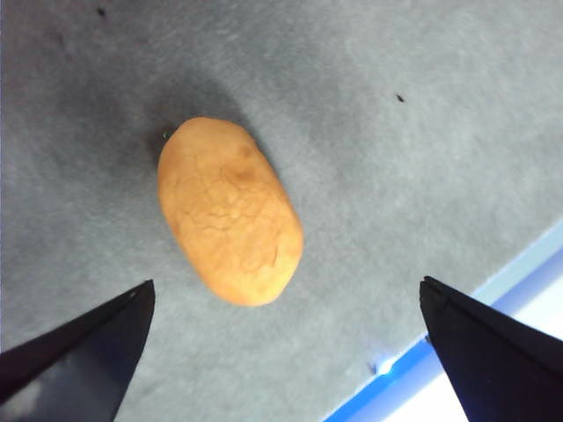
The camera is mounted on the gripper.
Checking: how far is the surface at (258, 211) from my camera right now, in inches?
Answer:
around 6.8 inches
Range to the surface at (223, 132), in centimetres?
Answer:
around 17.9 centimetres
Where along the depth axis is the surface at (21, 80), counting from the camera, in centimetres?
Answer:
around 20.0 centimetres
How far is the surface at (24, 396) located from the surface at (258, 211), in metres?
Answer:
around 0.109 metres
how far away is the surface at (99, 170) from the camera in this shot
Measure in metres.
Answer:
around 0.211 metres
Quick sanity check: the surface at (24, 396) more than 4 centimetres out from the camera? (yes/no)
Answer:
yes
